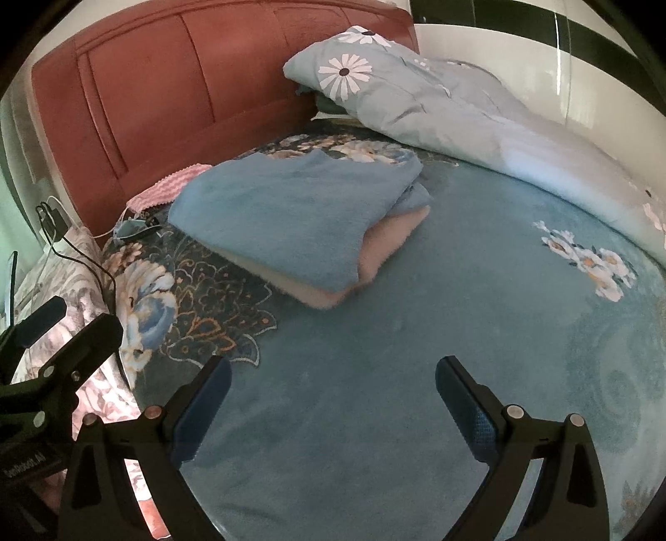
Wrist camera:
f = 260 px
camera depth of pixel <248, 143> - 61.7 cm
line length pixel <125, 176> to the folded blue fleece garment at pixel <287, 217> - 50.8 cm
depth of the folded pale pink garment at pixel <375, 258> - 24.0 cm
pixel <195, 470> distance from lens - 15.0 cm
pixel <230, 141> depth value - 57.6 cm
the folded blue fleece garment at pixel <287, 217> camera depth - 24.2 cm
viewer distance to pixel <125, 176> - 40.8 cm
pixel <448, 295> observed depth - 23.5 cm
